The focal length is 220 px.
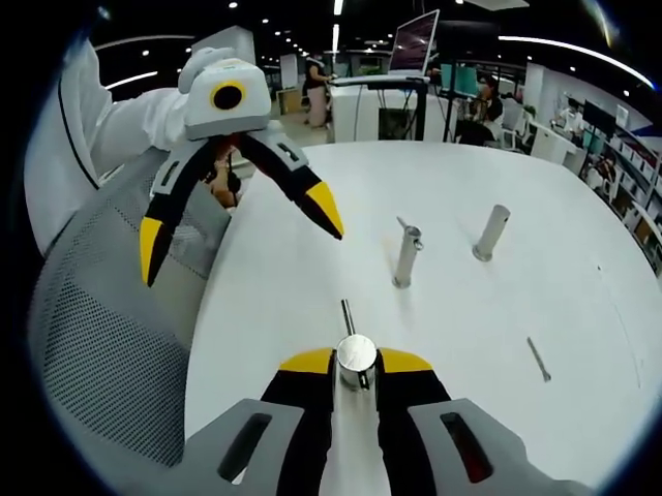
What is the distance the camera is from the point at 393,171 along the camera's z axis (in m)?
0.372

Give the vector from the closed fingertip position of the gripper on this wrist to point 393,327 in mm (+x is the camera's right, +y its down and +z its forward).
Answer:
(37, -1, 47)

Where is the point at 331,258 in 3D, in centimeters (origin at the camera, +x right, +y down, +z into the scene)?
(-1.3, 0.6, 23.1)

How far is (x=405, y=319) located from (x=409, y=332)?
0.039 feet

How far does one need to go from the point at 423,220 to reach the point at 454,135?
204.4 cm

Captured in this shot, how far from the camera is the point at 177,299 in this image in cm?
20.8

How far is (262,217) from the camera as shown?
29.2cm

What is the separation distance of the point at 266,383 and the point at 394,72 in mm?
908

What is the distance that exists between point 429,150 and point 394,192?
0.795 ft

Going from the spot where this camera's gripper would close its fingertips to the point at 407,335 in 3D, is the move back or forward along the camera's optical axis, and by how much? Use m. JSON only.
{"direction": "forward", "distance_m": 0.041}

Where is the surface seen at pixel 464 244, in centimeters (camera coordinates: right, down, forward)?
(14.4, -1.1, 23.5)

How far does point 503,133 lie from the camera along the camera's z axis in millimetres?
1503

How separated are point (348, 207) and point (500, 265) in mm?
210

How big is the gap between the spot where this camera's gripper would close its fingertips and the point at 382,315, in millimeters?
63

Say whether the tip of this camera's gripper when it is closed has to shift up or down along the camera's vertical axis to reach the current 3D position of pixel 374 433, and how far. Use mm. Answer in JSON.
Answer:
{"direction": "down", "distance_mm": 63}

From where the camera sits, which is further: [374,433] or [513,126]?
[513,126]

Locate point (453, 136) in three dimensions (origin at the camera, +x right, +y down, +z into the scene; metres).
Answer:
(1.049, -1.118, 1.709)

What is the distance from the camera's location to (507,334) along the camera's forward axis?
152 mm

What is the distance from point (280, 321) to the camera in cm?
18.2

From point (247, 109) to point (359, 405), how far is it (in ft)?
0.793

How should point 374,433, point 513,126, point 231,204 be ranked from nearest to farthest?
point 374,433 → point 231,204 → point 513,126

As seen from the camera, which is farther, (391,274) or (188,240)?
(188,240)

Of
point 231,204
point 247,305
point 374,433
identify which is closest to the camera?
point 374,433

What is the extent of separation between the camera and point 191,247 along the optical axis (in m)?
0.245

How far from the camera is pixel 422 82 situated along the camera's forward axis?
416 millimetres

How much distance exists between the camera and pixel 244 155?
18.4 centimetres

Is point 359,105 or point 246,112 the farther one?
point 359,105
